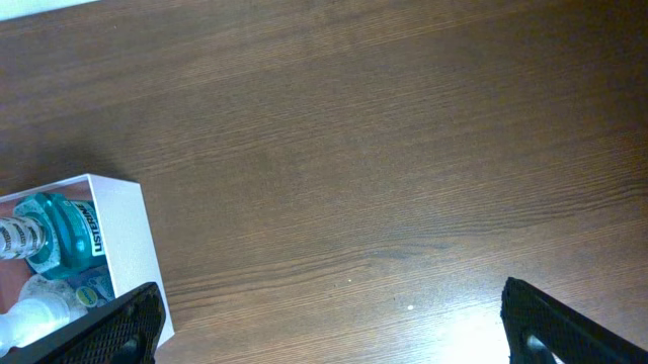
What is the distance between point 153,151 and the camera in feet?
1.363

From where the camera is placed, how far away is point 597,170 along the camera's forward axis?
1.359 feet

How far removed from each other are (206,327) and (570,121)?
0.526 metres

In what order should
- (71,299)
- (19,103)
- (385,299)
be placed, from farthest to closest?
(19,103) > (385,299) > (71,299)

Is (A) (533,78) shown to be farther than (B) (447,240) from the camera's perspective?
Yes

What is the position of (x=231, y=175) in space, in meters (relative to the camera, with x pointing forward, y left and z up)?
(0.412, 0.112, 0.007)

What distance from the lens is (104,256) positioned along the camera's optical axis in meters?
0.318

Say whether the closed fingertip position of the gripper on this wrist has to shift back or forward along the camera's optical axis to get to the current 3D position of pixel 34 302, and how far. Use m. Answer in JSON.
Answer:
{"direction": "forward", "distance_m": 0.179}

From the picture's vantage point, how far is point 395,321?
1.286ft

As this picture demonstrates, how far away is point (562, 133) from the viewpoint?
420mm

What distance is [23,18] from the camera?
43.6 centimetres

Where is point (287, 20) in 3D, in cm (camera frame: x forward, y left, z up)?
(43.8, 4.5, 21.4)

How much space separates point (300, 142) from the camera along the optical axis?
0.417 m

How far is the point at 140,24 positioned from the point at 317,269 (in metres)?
0.398

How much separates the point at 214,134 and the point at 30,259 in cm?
22.0

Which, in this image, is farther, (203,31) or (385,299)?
(203,31)

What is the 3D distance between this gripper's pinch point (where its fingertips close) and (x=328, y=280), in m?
0.314

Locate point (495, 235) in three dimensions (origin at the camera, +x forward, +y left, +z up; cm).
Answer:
(40.4, -21.6, -6.7)

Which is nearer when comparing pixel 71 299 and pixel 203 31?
pixel 71 299

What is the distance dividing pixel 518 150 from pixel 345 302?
0.292 metres

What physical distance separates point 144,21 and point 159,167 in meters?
0.201

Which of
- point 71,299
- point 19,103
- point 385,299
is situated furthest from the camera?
point 19,103

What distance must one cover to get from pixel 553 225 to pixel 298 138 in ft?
1.107

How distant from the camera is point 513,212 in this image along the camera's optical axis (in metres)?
0.408

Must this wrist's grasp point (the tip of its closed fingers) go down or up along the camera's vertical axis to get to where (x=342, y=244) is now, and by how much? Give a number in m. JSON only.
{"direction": "down", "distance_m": 0.043}

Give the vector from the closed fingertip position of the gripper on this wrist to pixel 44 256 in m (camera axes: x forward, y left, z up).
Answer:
(0.174, 0.228, -0.028)

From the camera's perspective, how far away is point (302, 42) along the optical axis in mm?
434
